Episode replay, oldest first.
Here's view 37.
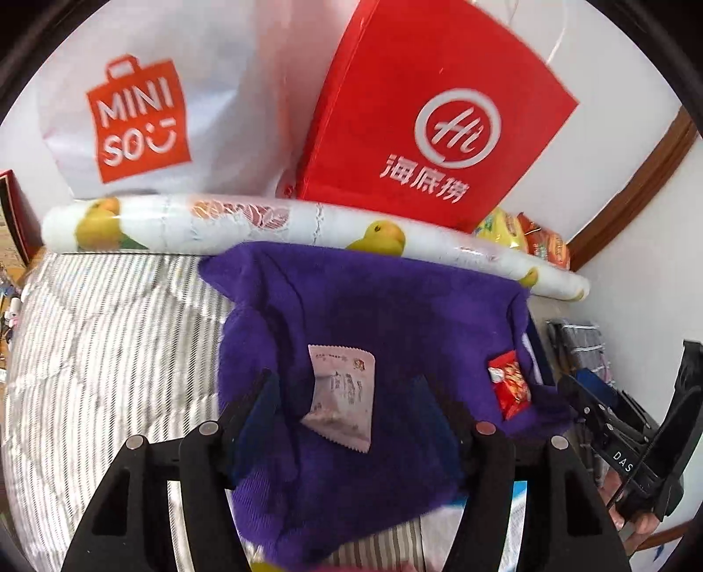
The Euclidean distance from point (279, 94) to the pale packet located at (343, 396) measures 0.236m.
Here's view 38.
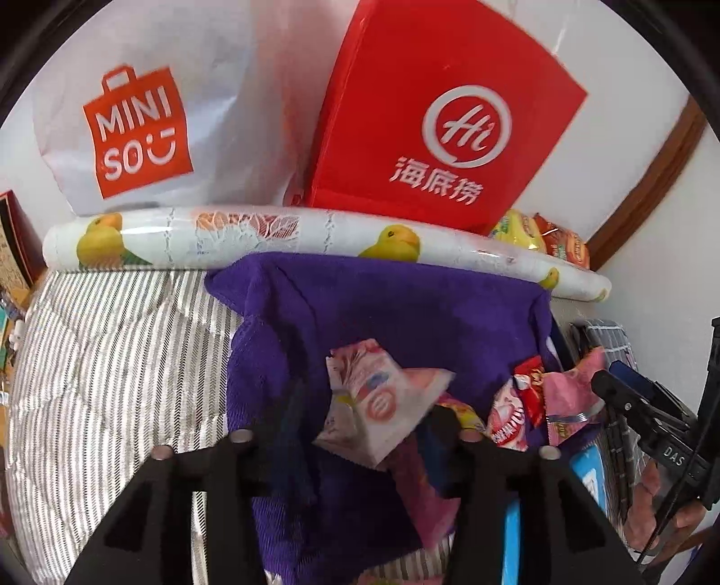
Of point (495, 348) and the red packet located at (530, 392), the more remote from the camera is point (495, 348).
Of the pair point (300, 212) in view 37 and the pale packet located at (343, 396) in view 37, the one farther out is point (300, 212) in view 37.
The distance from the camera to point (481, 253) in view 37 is 0.269m.
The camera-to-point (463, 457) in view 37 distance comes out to 0.064m.
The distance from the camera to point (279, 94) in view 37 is 0.164m.
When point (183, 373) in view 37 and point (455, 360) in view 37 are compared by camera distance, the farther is point (455, 360) in view 37.
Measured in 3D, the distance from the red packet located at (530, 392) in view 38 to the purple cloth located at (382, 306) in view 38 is 0.167m.
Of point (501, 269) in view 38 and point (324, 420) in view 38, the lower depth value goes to point (324, 420) in view 38.
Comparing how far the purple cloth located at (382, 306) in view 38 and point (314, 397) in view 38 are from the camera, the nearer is point (314, 397) in view 38.
